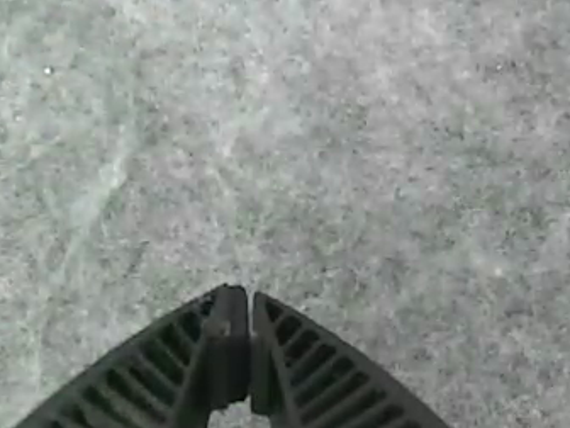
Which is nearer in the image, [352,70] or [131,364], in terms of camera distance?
[131,364]

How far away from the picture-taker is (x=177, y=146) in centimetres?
15.0

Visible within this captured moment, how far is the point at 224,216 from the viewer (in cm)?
14.8

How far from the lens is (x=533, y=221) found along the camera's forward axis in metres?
0.151

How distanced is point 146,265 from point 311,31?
5.7 cm

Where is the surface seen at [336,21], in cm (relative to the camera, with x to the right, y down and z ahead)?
(1.1, -4.0, 15.5)

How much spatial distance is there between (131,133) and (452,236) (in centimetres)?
6.6

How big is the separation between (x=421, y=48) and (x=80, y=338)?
0.088 metres

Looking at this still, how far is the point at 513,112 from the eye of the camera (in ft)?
0.506

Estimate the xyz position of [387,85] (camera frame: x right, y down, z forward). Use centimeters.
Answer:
(2.1, -2.6, 15.4)

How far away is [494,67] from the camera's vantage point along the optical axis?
0.510ft

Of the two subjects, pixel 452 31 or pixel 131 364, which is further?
pixel 452 31

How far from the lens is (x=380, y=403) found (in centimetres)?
10.0

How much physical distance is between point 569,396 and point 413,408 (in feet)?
0.204

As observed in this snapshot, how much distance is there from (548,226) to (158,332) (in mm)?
81

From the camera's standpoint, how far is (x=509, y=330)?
14.8 cm

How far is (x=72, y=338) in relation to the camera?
5.66 inches

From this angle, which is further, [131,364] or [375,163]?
[375,163]

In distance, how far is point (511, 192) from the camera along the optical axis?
0.152 m

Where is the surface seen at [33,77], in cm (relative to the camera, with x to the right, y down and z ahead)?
(-4.9, -2.7, 15.0)

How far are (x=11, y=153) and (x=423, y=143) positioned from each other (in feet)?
0.264
